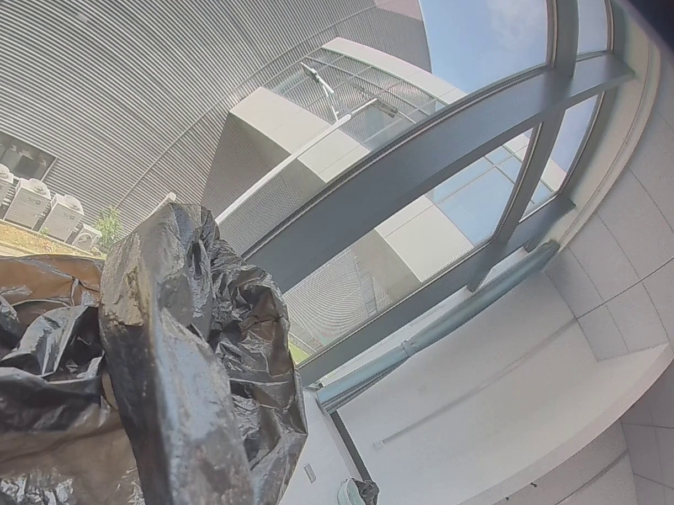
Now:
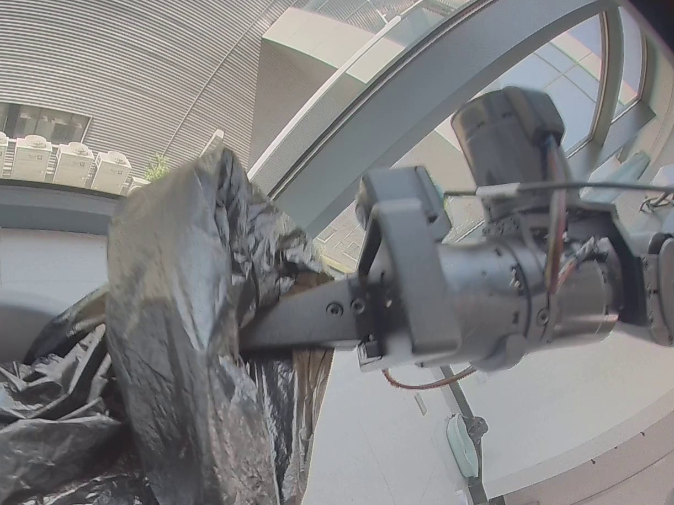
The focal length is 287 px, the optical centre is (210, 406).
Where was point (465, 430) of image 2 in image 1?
[356, 493]
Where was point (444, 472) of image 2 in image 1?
out of view
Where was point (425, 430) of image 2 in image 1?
[312, 495]
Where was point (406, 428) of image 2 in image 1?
[290, 495]
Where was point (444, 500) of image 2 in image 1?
out of view
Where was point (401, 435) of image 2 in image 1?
[283, 502]
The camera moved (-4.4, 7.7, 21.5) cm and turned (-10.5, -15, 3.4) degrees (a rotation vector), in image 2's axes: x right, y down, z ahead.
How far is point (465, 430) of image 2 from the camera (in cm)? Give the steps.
Same point in image 1: (356, 493)
Lens distortion: too large to triangulate
Estimated depth: about 152.9 cm
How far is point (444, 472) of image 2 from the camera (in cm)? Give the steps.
Same point in image 1: out of view, so can't triangulate
Estimated depth: about 113.8 cm
